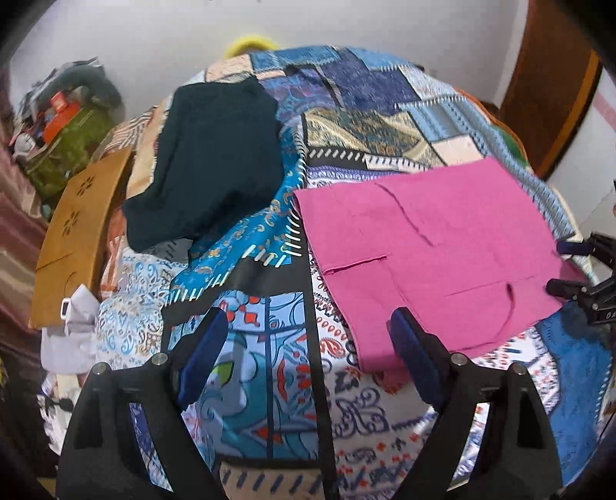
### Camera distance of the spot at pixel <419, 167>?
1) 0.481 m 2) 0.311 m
2

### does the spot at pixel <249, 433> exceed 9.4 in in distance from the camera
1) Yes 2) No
2

